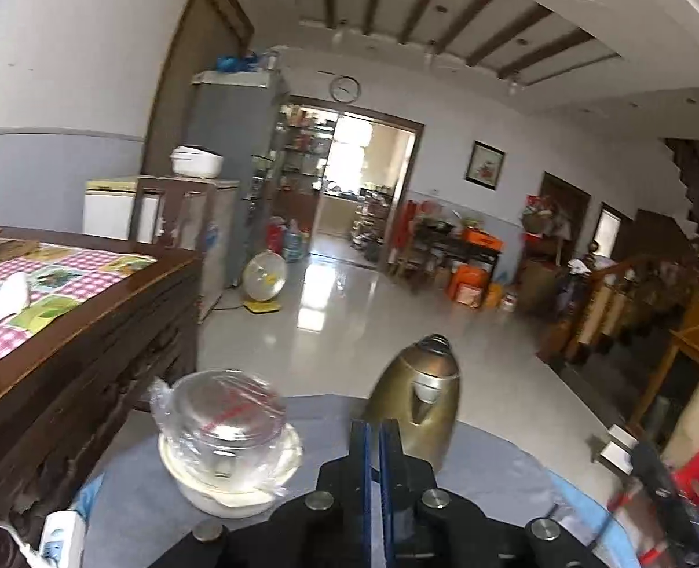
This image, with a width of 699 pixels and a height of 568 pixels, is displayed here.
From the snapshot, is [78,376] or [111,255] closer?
[78,376]

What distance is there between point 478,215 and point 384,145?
5.084 ft

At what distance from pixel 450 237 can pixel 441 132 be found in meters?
1.454

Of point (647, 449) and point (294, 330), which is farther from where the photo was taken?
point (294, 330)

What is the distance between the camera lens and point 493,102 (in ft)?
13.362

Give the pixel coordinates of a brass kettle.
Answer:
[421,393]

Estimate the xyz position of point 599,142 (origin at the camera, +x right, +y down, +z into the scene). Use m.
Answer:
(3.700, -2.345, 4.125)

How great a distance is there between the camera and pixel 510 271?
468.9 cm

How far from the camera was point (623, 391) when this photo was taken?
2.063 meters

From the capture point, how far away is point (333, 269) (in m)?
4.192

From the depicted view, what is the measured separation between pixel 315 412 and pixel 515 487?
40.2cm

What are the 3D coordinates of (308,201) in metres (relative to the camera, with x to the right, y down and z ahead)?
(-0.521, -1.064, 4.479)

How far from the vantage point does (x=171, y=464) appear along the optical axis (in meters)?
0.338

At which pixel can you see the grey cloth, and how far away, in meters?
(485,457), 0.591 meters

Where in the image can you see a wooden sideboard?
(51, 347)

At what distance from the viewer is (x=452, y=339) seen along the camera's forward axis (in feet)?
9.550

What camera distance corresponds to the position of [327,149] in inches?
170.73

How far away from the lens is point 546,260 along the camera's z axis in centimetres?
463.5

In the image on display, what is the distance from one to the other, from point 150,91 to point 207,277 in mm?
1316
